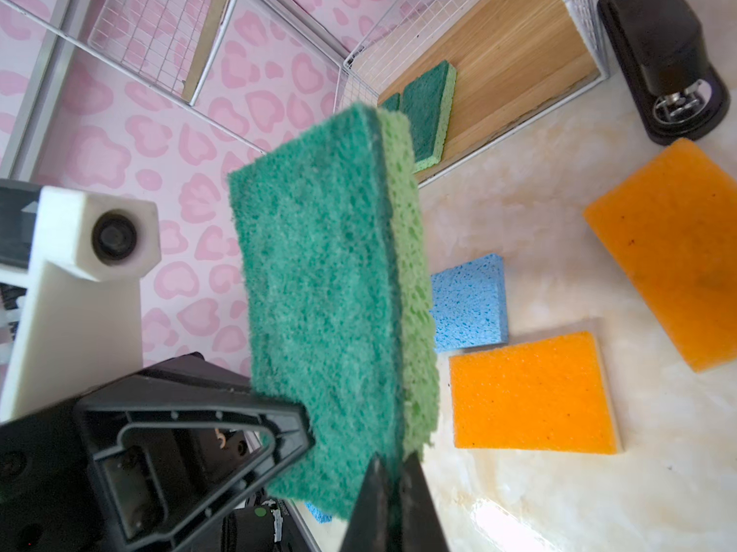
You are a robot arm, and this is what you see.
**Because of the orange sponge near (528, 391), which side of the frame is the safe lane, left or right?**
left

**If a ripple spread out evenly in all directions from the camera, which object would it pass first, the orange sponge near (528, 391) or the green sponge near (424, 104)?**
the orange sponge

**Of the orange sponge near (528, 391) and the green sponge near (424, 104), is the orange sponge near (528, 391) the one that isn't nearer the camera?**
no

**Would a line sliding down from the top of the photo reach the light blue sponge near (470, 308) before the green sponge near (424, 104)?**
no

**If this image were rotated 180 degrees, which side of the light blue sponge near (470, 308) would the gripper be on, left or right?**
right

